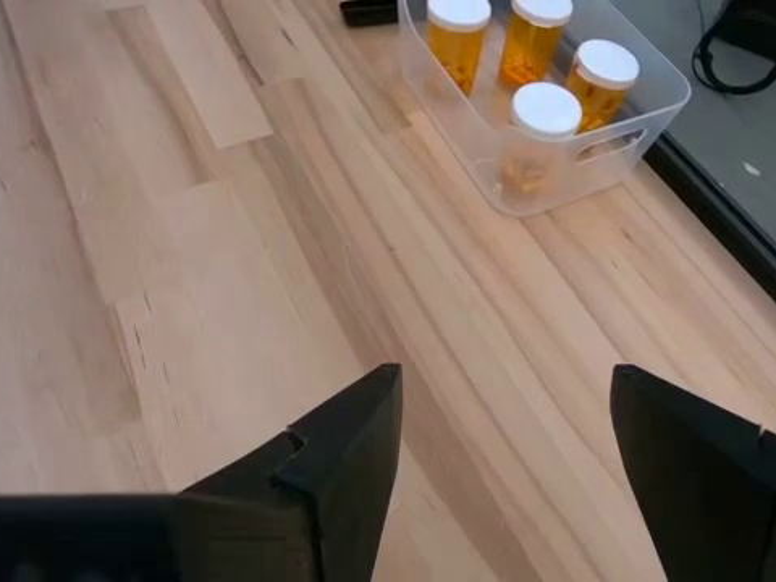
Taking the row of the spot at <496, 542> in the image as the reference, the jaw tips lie above it.
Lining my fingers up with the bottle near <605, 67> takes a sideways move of 8 centimeters right.
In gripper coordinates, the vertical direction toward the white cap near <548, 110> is up.
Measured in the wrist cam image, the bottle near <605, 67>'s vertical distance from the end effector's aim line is 8 centimeters up.
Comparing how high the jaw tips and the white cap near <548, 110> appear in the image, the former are lower.
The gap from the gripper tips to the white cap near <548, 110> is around 25 centimeters.
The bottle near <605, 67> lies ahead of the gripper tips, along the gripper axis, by 30 centimeters.
